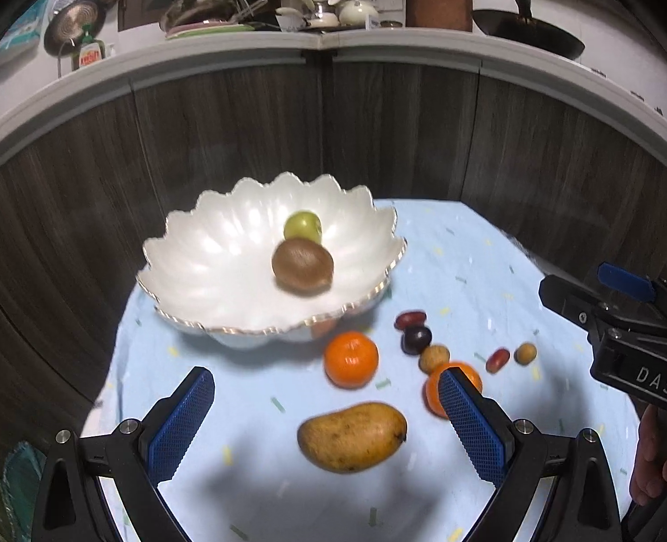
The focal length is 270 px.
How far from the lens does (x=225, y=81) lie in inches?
15.97

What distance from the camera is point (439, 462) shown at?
158mm

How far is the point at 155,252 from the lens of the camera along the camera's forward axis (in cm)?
26.1

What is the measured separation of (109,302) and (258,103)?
50.7 centimetres

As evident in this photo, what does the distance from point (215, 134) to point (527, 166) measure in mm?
581

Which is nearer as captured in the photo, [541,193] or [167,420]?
[167,420]

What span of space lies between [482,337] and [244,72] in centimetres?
59.7

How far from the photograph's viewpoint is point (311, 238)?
12.65 inches

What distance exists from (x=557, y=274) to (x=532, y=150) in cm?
24.6

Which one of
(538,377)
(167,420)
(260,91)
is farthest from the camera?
(260,91)

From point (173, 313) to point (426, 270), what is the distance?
0.28 metres

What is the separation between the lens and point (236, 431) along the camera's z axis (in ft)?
0.58

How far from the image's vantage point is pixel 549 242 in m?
0.41

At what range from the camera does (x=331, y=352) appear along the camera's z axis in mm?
208

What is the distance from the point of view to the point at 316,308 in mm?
272

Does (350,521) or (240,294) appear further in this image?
(240,294)

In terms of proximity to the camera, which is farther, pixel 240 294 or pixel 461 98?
pixel 461 98

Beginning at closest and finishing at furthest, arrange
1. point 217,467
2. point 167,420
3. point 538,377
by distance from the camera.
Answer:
point 167,420
point 217,467
point 538,377

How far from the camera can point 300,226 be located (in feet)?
1.04

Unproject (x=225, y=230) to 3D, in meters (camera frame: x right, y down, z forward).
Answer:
(-0.148, -0.057, 0.354)

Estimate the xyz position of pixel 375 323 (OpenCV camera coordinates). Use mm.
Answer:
(42, 52, 267)

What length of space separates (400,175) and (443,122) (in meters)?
0.17

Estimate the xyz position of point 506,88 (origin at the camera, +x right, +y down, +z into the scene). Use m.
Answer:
(0.298, -0.320, 0.323)
